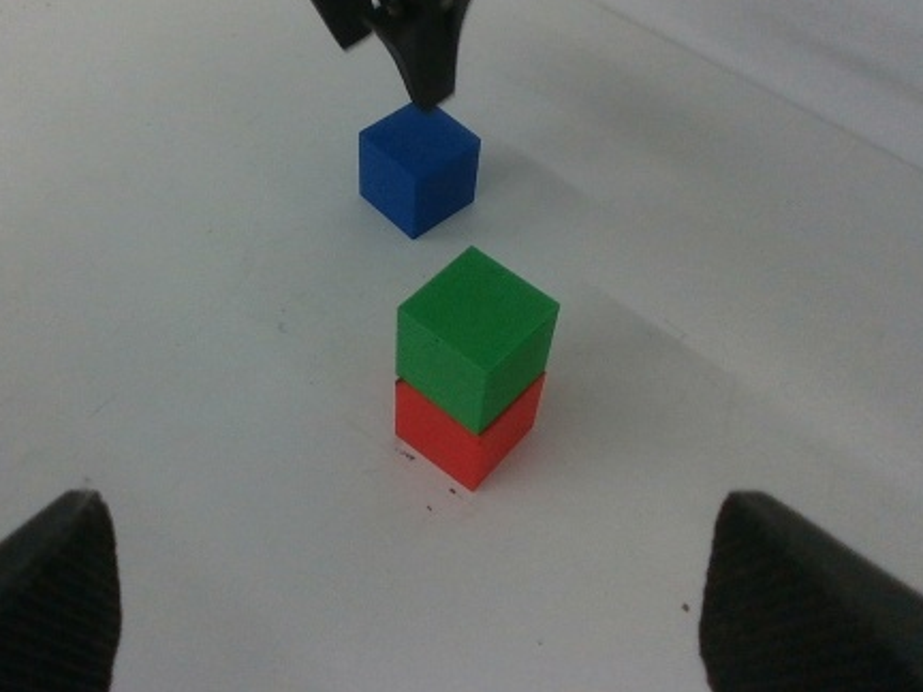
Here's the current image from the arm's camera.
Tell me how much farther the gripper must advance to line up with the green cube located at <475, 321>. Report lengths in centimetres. 27.8 centimetres
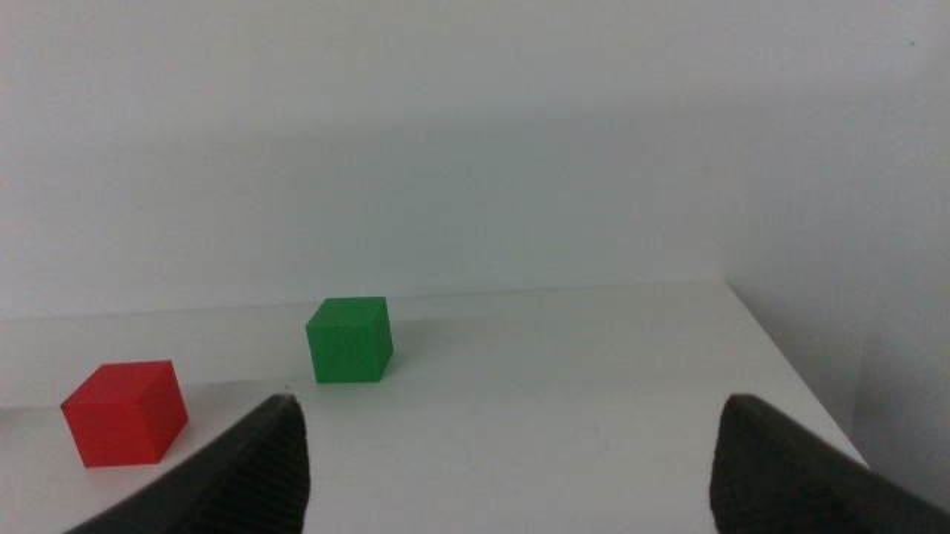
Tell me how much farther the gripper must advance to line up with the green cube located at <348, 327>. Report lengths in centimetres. 36.3 centimetres
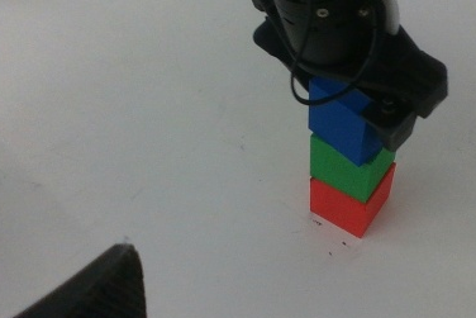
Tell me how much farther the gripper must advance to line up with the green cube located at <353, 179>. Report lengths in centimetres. 27.8 centimetres
